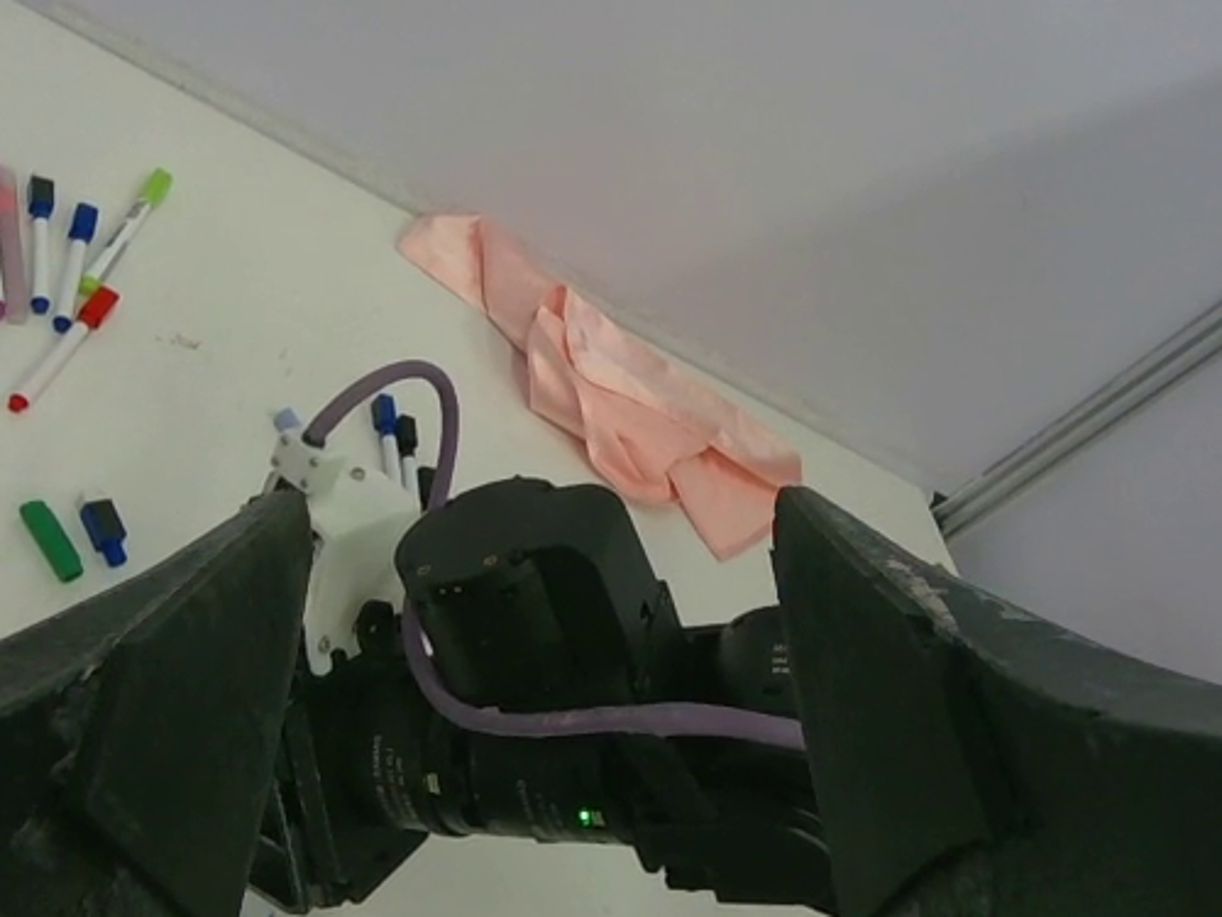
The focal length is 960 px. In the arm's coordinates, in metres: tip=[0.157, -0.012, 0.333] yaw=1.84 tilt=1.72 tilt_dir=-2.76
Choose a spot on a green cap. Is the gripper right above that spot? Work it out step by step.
Green cap: pixel (52, 539)
Where the gripper would land: below the picture
Offset right in the picture ≈ -0.059 m
Offset up in the picture ≈ 0.192 m
Picture right, in the arm's axes = (cos(yaw), sin(yaw)) = (cos(1.84), sin(1.84)) = (-0.266, 0.964)
Picture up, in the arm's axes = (-sin(yaw), cos(yaw)) = (-0.964, -0.266)
Move = offset right × picture right + offset up × picture up = -0.059 × (-0.266, 0.964) + 0.192 × (-0.964, -0.266) = (-0.169, -0.108) m
New position = tip + move = (0.157, -0.012) + (-0.169, -0.108) = (-0.012, -0.120) m
Length of the move = √((-0.169)² + (-0.108)²) = 0.201 m
Lined up (within 0.02 m)? 0.201 ≥ 0.02, so no
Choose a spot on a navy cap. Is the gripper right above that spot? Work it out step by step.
Navy cap: pixel (103, 529)
Where the gripper would land: below the picture
Offset right in the picture ≈ -0.040 m
Offset up in the picture ≈ 0.207 m
Picture right, in the arm's axes = (cos(yaw), sin(yaw)) = (cos(1.84), sin(1.84)) = (-0.266, 0.964)
Picture up, in the arm's axes = (-sin(yaw), cos(yaw)) = (-0.964, -0.266)
Move = offset right × picture right + offset up × picture up = -0.040 × (-0.266, 0.964) + 0.207 × (-0.964, -0.266) = (-0.189, -0.094) m
New position = tip + move = (0.157, -0.012) + (-0.189, -0.094) = (-0.032, -0.106) m
Length of the move = √((-0.189)² + (-0.094)²) = 0.211 m
Lined up (within 0.02 m)? 0.211 ≥ 0.02, so no
